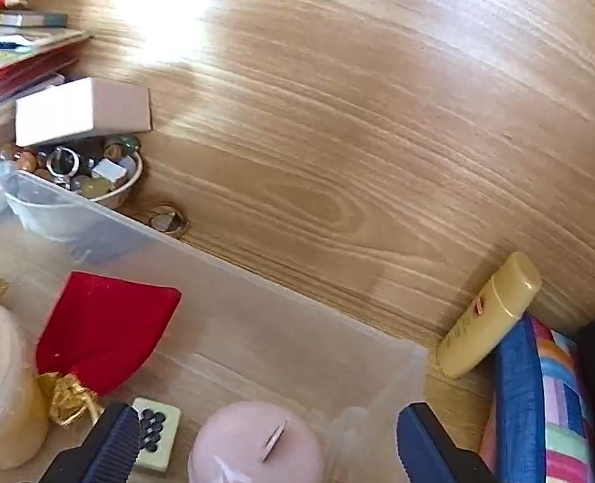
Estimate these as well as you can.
- Can you tell how far the mahjong tile at <155, 435> is from the camera? In centimeters, please.
- 17.4cm
- please estimate depth for the pink round case at <255, 464>
In centimeters, please.
- 15.5cm
- Range to the blue pouch at <545, 417>? In centimeters, please.
- 19.9cm
- Which is further off, pixel <54, 441> or the red pouch at <101, 328>?
- The red pouch at <101, 328>
